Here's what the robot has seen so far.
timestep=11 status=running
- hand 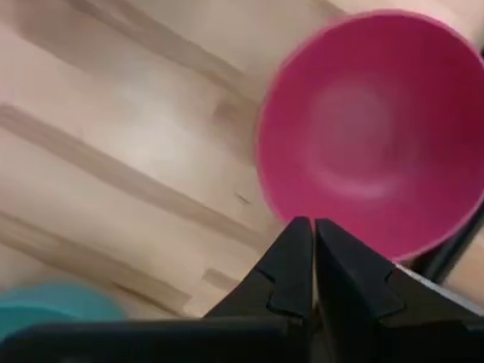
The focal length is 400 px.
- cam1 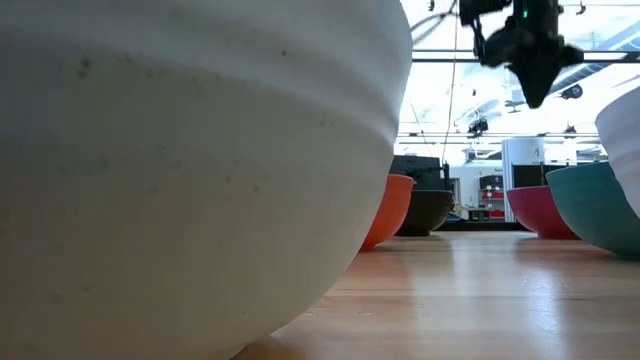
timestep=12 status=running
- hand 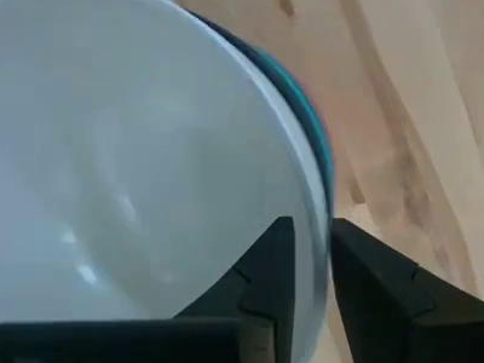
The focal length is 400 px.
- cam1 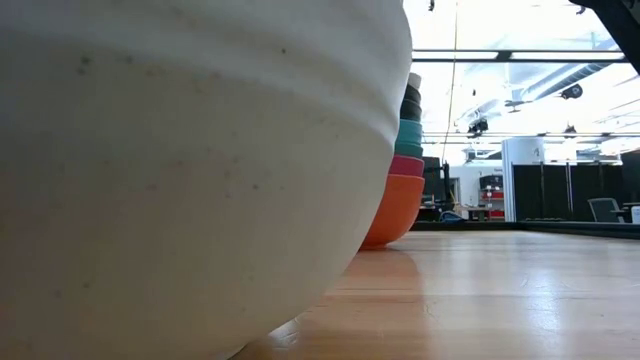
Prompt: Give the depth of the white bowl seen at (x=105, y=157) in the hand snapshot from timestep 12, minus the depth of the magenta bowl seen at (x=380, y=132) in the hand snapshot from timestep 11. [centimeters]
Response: -15 cm

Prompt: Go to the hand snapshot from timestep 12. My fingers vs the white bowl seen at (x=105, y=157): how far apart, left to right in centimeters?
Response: Left 8 cm

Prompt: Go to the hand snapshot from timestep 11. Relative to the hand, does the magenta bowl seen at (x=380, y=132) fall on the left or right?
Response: Right

